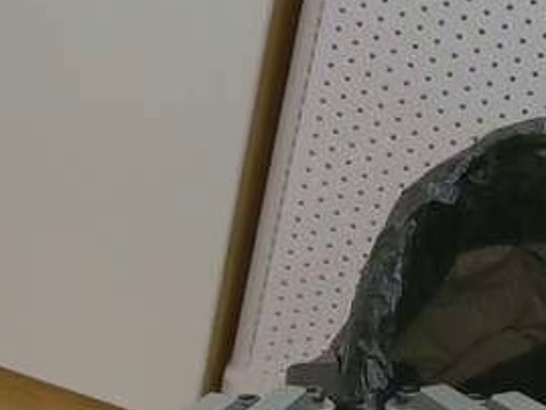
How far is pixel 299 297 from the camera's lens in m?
0.743

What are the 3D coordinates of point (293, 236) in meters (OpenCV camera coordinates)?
(0.020, 0.029, 0.734)

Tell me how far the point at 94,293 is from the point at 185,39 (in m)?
0.263

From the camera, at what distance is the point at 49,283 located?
79.6 cm

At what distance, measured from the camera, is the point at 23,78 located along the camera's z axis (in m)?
0.752

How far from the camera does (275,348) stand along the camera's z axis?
76.3 cm

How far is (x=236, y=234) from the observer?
2.441ft

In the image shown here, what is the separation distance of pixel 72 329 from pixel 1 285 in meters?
0.086

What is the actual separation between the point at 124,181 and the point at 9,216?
13.1 centimetres

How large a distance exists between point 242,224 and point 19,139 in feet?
0.748

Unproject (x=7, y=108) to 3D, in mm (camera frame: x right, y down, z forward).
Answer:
(-249, -91, 764)

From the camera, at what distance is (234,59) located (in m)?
0.695

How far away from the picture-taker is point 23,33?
742 mm

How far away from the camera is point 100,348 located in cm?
79.7

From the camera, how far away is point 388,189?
2.293ft

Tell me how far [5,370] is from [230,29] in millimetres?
449

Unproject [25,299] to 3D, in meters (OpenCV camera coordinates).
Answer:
(-0.244, 0.094, 0.807)
